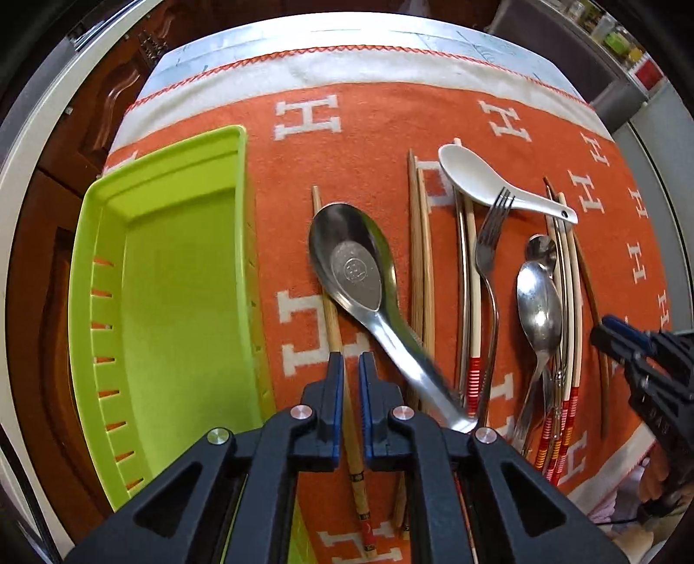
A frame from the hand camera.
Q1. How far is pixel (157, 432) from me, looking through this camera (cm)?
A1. roughly 11.4 centimeters

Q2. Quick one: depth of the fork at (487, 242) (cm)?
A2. roughly 14.2 centimeters

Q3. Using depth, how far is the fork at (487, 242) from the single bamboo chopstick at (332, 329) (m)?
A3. roughly 0.104 meters

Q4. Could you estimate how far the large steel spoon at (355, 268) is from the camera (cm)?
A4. roughly 13.5 centimeters

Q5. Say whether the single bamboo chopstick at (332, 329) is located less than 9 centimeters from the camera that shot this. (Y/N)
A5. N

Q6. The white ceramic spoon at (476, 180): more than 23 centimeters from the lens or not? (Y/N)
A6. N

